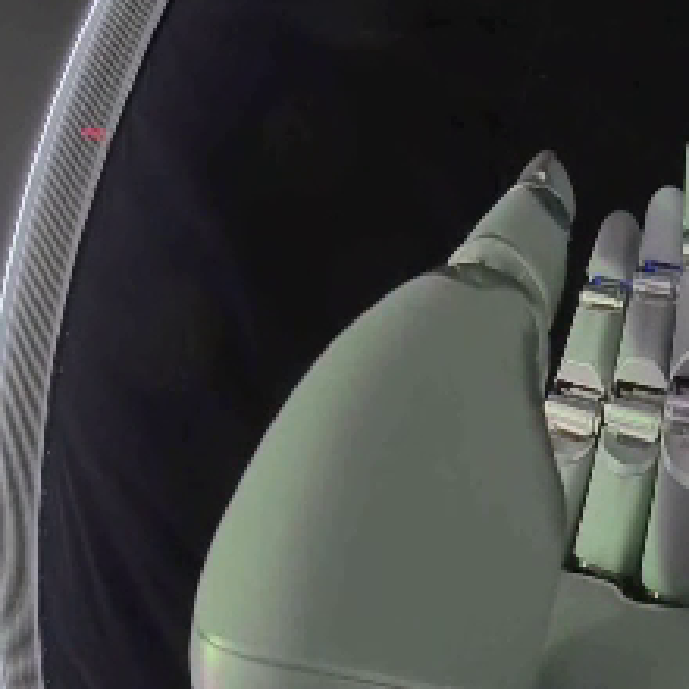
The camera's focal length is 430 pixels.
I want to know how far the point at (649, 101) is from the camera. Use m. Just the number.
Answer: 0.429
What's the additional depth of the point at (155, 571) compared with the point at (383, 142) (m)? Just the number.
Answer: 0.155
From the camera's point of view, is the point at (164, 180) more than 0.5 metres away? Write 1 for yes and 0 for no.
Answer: 1
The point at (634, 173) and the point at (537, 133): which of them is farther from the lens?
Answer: point at (537, 133)
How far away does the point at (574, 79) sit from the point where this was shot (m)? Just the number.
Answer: 0.490
